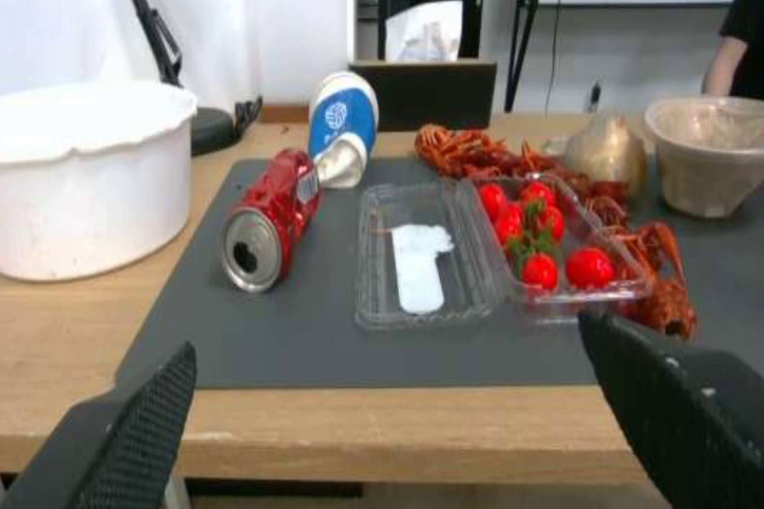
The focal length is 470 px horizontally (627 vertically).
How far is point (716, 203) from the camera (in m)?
0.456
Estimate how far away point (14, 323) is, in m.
0.358
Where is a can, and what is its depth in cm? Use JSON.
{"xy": [344, 103], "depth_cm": 57.7}
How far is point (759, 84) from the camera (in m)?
1.680
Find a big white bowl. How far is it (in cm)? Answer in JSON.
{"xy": [68, 178], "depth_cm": 35.7}
